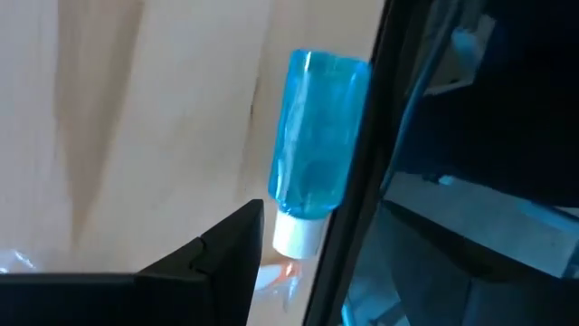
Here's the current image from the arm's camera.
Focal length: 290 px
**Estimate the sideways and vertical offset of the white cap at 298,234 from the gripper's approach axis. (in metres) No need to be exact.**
left: 0.01 metres, down: 0.02 metres

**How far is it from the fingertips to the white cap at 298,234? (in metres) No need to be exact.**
0.03 metres

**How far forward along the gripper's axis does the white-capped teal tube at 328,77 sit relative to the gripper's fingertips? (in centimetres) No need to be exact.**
3 centimetres

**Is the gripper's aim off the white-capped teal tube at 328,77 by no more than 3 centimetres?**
no

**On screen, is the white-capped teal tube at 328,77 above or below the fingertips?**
above

